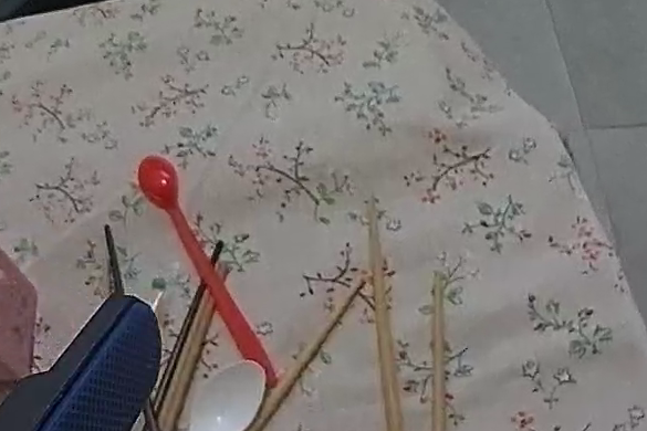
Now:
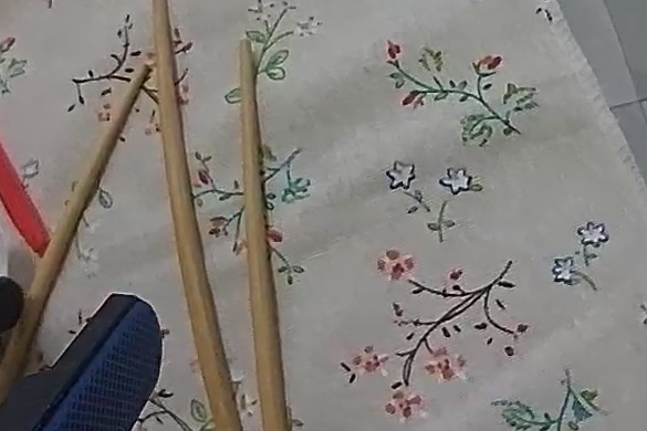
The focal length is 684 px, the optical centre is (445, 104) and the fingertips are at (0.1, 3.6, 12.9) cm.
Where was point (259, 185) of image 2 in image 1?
[441, 365]
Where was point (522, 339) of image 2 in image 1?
out of view
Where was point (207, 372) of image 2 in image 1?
out of view
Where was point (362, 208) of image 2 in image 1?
[504, 386]
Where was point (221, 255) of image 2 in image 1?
[411, 403]
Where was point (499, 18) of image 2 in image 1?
[593, 287]
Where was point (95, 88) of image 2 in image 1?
[322, 286]
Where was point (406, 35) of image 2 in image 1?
[538, 290]
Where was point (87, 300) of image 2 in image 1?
[305, 419]
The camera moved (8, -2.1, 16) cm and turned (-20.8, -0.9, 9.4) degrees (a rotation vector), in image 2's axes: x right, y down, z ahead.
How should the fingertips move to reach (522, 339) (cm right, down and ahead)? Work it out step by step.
In image 1: out of view, so can't triangulate
Depth ~ 20.1 cm
Right of the camera ~ 2.4 cm
Down from the camera ~ 7.3 cm
Offset = (right, down, depth) - fingertips = (2.4, 7.3, 20.1) - (0.1, 3.6, 12.9) = (2.3, 3.7, 7.2) cm
Between the fingers? no
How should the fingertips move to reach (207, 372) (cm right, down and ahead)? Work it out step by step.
In image 1: out of view, so can't triangulate
Depth ~ 20.2 cm
Right of the camera ~ -7.8 cm
Down from the camera ~ 8.8 cm
Offset = (right, down, depth) - fingertips = (-7.8, 8.8, 20.2) - (0.1, 3.6, 12.9) = (-7.9, 5.2, 7.3) cm
Between the fingers? no
